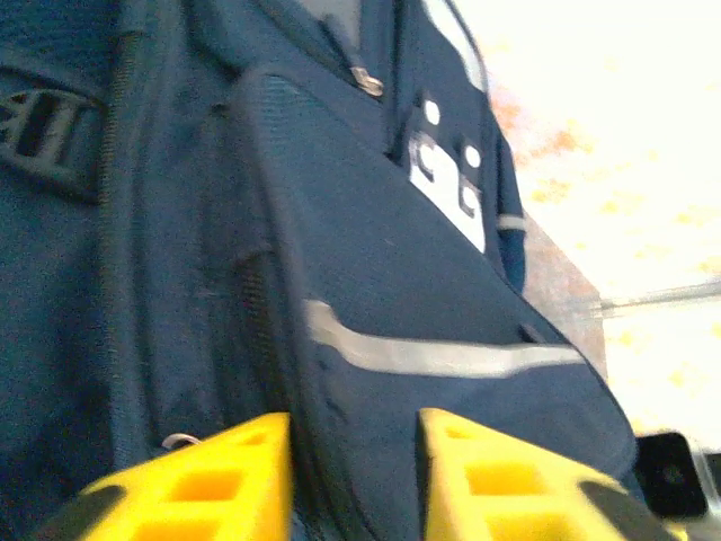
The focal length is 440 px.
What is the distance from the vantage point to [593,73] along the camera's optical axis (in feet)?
1.28

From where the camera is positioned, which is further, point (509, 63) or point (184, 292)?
point (509, 63)

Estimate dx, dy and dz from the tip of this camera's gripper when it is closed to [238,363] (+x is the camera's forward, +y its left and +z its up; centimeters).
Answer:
(0.1, 2.6, 1.5)

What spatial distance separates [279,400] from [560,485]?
49 millimetres

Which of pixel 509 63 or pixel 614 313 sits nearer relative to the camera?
pixel 509 63

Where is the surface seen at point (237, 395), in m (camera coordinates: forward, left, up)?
(0.094, 0.025, -0.026)

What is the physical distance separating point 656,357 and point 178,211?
2.682 feet

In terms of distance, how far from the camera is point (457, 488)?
62mm

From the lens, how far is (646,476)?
0.23 meters

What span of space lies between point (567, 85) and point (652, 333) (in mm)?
518

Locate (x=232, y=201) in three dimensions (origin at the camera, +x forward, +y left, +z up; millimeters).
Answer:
(106, 29, 17)

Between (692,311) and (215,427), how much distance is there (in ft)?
2.72

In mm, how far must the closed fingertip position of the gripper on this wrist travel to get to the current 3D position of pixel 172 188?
75

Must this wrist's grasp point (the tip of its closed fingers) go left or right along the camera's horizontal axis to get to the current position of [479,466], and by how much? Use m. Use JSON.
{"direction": "right", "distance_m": 0.019}

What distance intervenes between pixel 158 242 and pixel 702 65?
1.517 ft

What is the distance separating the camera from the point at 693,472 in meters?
0.22

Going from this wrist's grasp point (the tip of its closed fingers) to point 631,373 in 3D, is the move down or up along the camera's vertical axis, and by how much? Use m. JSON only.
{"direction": "down", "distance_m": 0.134}

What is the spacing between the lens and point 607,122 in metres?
0.44

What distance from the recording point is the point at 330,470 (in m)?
0.08

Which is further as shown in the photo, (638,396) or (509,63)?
(638,396)

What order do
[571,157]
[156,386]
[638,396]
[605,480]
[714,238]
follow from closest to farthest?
1. [605,480]
2. [156,386]
3. [571,157]
4. [714,238]
5. [638,396]

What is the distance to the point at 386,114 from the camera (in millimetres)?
251

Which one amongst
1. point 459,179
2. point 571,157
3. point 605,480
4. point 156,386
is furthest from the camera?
point 571,157

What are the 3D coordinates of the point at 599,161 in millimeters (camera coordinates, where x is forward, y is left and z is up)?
(490, -273, 122)

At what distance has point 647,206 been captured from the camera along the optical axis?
548 millimetres

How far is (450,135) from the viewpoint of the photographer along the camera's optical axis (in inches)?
12.22

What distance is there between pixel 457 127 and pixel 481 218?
6.9cm
